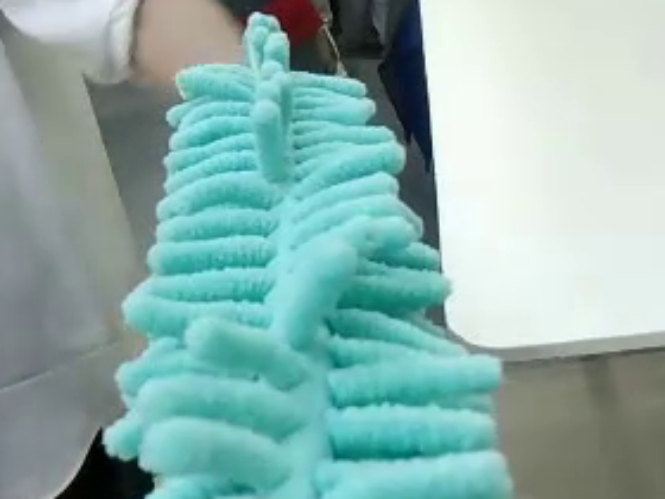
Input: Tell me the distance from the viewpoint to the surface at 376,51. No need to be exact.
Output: The range from the camera to the surface at 376,51 is 337 cm.
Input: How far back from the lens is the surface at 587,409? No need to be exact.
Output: The z-distance from the camera to the surface at 587,409 is 169 cm.
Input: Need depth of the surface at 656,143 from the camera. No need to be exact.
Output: Measured from the camera, the surface at 656,143 is 84 cm away.
